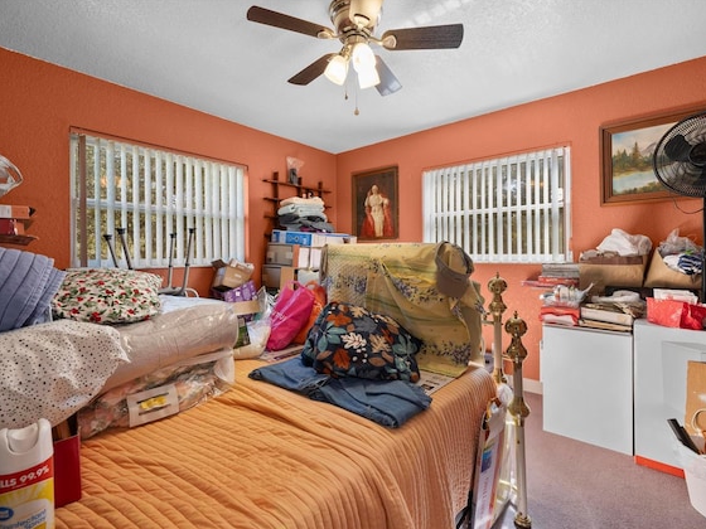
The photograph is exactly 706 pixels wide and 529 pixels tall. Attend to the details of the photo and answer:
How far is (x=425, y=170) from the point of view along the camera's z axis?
3692 millimetres

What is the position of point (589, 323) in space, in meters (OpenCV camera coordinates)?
(1.61, 0.40, 2.26)

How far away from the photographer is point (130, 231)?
9.28 ft

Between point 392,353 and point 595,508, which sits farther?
point 595,508

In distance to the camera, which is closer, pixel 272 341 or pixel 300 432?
pixel 300 432

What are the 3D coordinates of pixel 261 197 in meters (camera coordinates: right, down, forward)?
(-1.00, -0.74, 3.70)

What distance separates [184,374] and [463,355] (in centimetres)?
111

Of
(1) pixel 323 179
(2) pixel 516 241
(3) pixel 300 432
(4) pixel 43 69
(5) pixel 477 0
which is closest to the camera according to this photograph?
(3) pixel 300 432

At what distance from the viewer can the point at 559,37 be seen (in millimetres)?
2077

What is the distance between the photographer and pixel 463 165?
11.2 ft

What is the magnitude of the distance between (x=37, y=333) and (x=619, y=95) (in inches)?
143

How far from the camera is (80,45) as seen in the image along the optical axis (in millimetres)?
2194

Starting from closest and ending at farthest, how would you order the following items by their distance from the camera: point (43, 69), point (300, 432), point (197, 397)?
point (300, 432) → point (197, 397) → point (43, 69)

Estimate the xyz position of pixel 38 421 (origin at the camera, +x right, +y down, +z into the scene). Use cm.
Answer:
(-65, 32, 71)

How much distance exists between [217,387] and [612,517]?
6.37 ft

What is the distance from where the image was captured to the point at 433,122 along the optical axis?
3.47 metres

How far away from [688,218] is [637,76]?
1.14 metres

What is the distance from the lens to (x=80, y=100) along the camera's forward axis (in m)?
2.51

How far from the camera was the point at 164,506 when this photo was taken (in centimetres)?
73

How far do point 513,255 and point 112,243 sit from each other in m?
3.46

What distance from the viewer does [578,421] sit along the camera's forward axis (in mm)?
2272

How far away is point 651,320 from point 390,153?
9.61 feet

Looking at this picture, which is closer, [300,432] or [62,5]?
[300,432]
